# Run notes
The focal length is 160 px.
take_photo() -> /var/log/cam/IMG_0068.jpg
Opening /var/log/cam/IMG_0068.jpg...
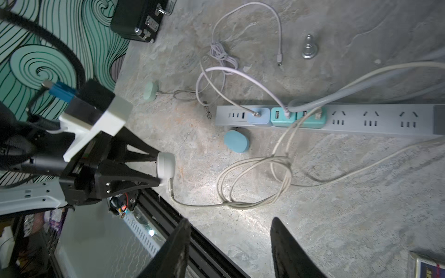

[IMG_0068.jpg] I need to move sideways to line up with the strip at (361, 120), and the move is 8.4 inches to the right.
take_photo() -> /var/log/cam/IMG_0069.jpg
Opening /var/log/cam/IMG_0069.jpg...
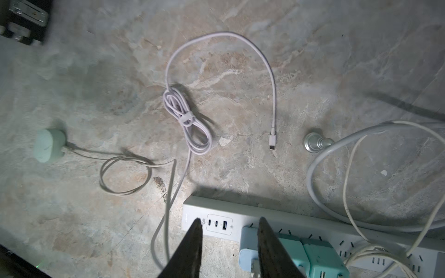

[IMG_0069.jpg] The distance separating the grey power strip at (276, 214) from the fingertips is 7.0 inches.
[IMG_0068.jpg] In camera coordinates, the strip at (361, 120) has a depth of 9.9 inches.
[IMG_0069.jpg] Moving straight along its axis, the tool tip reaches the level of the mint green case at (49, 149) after 7.2 inches.
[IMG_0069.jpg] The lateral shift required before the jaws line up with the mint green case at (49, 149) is 13.0 inches to the left.
